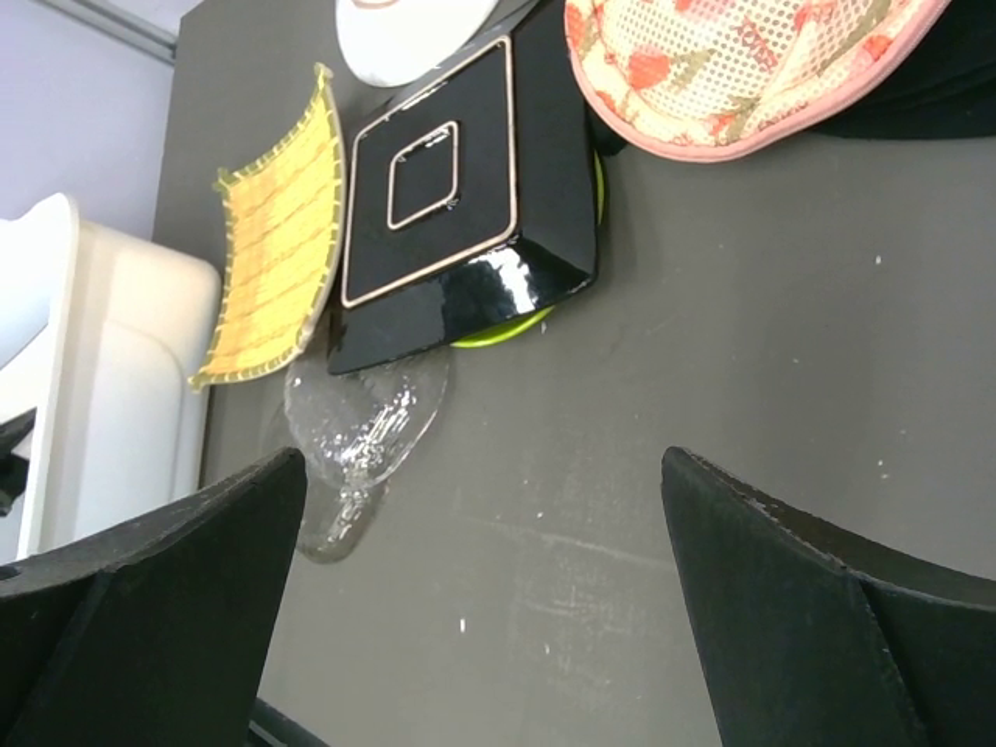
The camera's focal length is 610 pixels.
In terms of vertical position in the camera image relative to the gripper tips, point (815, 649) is further down.
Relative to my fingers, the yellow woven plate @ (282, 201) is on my left.
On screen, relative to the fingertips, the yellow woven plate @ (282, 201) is higher.
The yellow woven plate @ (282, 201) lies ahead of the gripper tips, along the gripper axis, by 37.1 cm.
